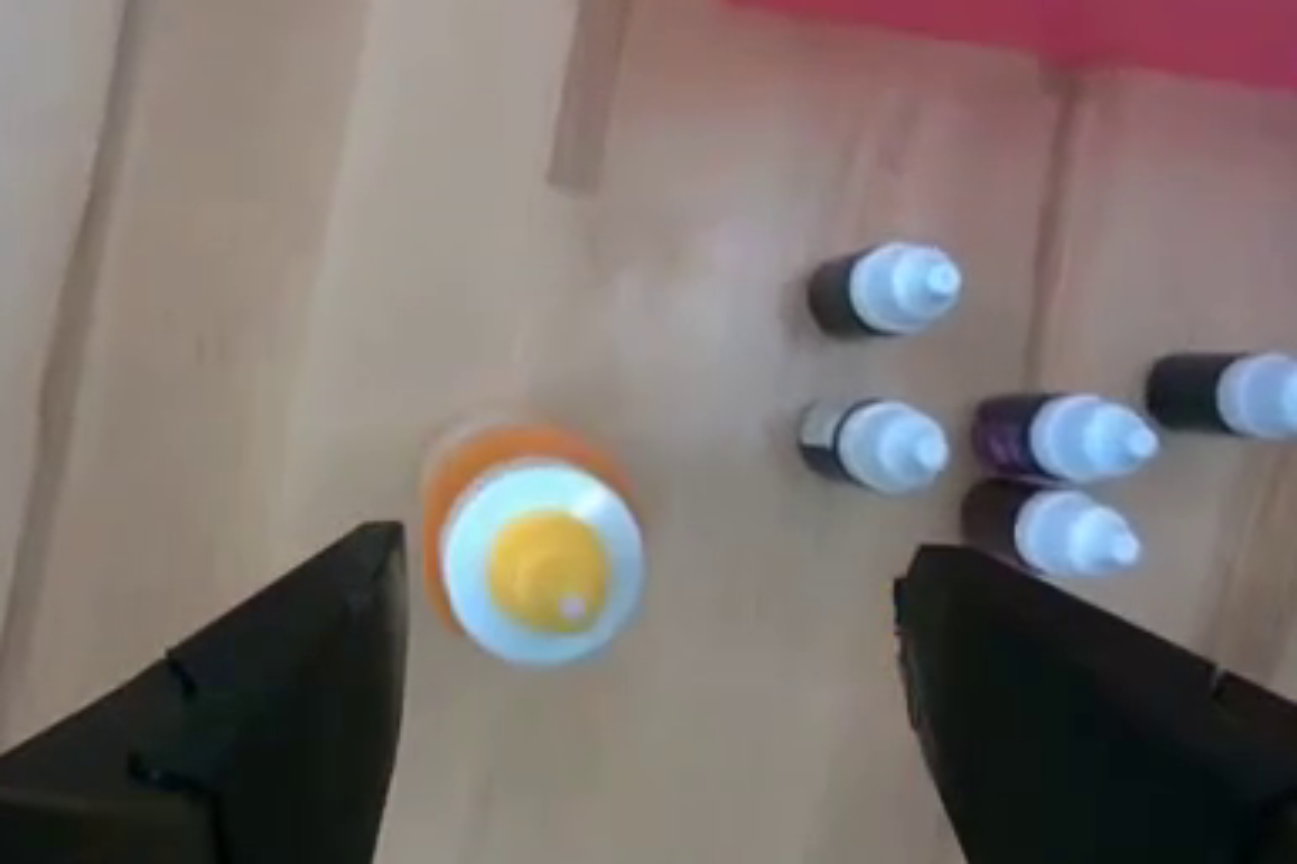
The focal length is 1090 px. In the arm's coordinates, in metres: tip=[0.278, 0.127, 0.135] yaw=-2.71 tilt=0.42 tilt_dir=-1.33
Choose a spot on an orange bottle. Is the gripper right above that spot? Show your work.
Orange bottle: at (539, 546)
Spot straight below the gripper: (626, 549)
Error right in the picture ≈ -0.011 m
Error up in the picture ≈ 0.001 m
Picture right, in the arm's axes = (cos(yaw), sin(yaw)) = (cos(-2.71), sin(-2.71)) = (-0.908, -0.418)
Picture up, in the arm's axes = (-sin(yaw), cos(yaw)) = (0.418, -0.908)
Move = error right * picture right + error up * picture up = -0.011 * (-0.908, -0.418) + 0.001 * (0.418, -0.908) = (0.010, 0.004) m
New position = tip + move = (0.278, 0.127) + (0.010, 0.004) = (0.288, 0.131) m
Distance to move = sqrt(0.010^2 + 0.004^2) = 0.011 m
Lined up (within 0.02 m)? 0.011 < 0.02, so yes
